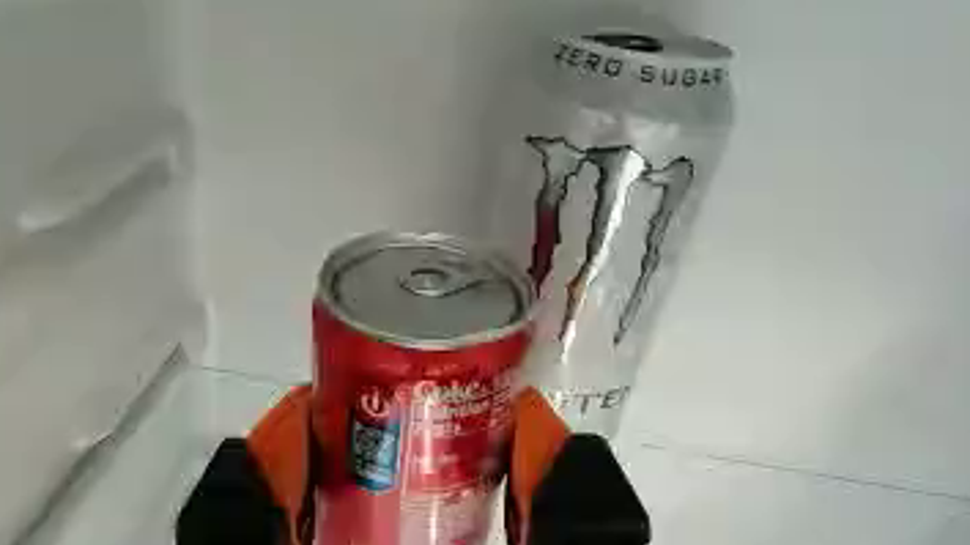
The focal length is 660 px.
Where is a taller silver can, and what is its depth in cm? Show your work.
Pixel: (623, 212)
Edges: (531, 200), (686, 248)
Size in the image = √((686 - 531)² + (248 - 200)²) = 162 px
True size ≈ 5.0 cm
Depth = focal length · true size / size in the image = 660 · 5.0 / 162 = 20.4 cm
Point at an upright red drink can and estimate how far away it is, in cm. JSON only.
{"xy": [426, 414], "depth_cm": 14.2}
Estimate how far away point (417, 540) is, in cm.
16.4
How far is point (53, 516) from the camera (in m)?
0.223
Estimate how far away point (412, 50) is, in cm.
24.5
